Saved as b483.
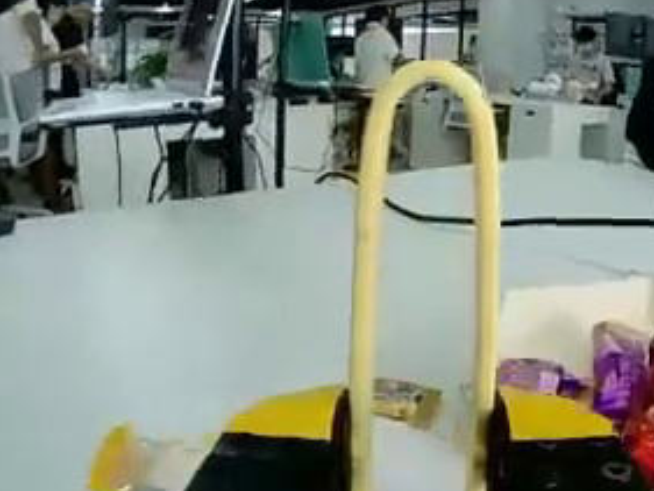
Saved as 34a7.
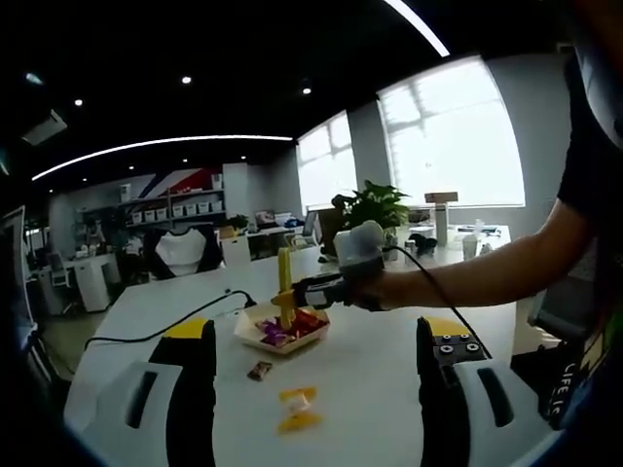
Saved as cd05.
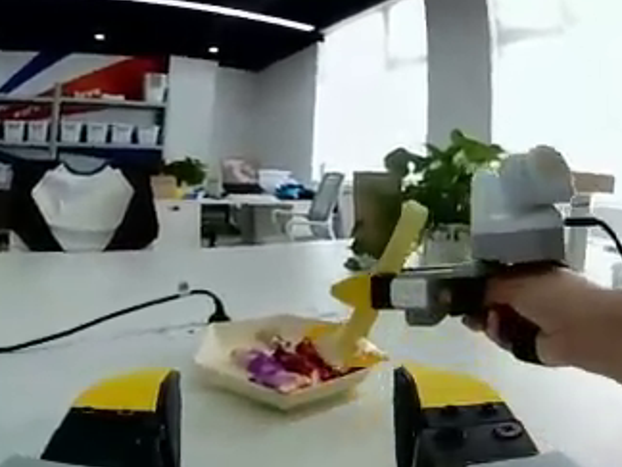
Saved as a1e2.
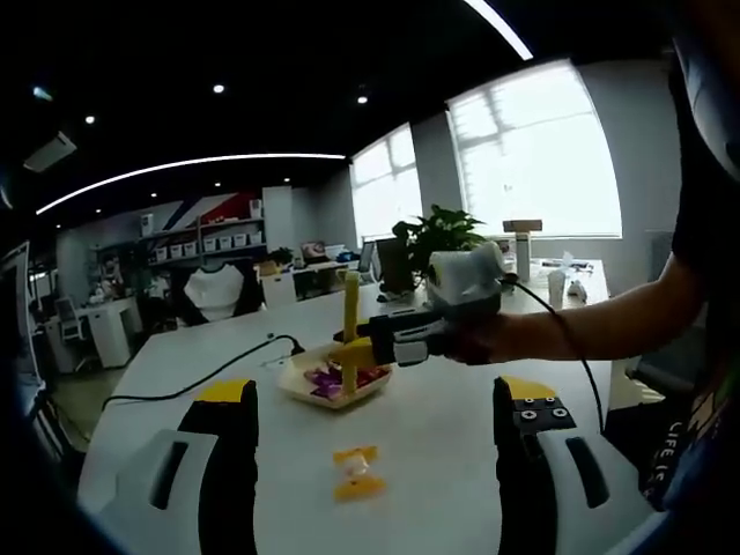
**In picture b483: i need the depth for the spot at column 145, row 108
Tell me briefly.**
60.9 cm, roughly.

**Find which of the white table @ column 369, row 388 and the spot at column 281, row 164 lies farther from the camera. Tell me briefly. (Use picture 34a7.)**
Looks like the spot at column 281, row 164.

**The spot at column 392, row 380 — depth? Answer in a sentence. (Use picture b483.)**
It's 24.4 cm away.

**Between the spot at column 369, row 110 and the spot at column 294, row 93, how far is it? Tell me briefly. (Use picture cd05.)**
About 140.9 cm.

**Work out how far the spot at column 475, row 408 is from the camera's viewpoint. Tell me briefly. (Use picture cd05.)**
8.7 cm from the camera.

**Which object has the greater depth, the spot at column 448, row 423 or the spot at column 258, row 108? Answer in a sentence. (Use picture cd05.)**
The spot at column 258, row 108 lies farther out.

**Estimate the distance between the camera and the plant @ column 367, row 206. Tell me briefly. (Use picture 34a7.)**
Roughly 89.4 cm from the viewpoint.

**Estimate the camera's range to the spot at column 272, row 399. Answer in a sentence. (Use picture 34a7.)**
It's 21.0 cm away.

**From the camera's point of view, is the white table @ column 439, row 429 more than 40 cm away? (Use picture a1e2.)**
No.

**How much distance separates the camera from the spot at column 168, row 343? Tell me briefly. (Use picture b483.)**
Roughly 28.9 cm.

